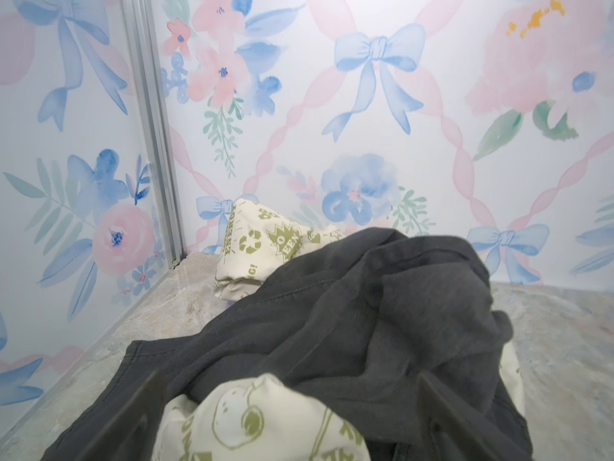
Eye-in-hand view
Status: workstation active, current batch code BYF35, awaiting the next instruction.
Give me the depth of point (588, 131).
47 cm.
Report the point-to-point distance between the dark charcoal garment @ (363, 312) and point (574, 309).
49 cm.
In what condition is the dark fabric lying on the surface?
Crumpled and unfolded
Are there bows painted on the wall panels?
Yes, blue bows appear on the wall panels.
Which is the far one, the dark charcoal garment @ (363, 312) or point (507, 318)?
The dark charcoal garment @ (363, 312).
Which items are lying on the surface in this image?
Dark grey fabric and cream fabric with green print
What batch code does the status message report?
The reported batch code is BYF35.
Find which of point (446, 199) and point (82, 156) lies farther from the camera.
Point (446, 199).
